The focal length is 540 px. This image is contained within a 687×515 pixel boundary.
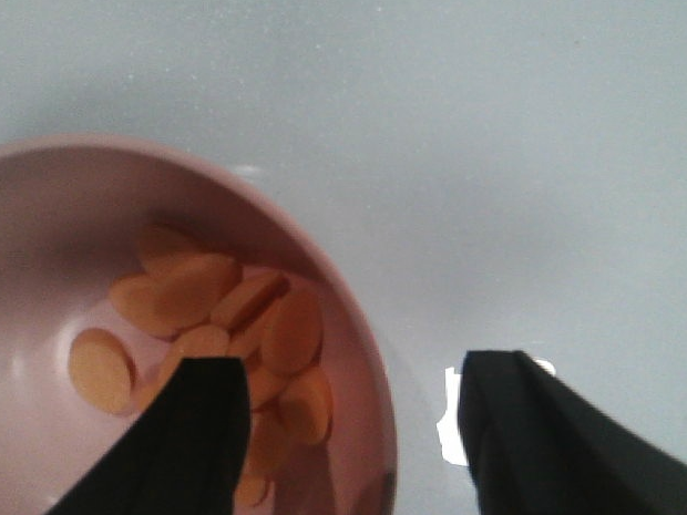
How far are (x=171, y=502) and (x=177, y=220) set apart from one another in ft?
0.292

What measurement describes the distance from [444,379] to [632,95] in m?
0.103

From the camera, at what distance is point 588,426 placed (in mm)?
83

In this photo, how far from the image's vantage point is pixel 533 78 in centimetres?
16.4

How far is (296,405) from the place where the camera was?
0.157 meters

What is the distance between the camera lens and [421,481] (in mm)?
178

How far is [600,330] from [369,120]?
96 mm

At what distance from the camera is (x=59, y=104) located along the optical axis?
0.170 metres

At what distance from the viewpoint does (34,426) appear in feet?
0.521

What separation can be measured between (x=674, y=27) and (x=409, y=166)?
0.285 feet

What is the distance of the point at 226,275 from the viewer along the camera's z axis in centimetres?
15.9

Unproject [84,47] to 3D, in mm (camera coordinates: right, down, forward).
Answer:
(-80, -65, 167)

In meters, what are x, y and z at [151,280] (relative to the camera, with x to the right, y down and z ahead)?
(-0.056, 0.007, 0.160)

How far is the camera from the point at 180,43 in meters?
0.165

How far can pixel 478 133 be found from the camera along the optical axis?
6.54 inches

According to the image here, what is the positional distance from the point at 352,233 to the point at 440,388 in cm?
5.7

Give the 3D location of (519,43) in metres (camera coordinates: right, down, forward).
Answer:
(0.053, -0.064, 0.164)

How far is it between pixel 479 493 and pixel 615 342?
0.095 metres
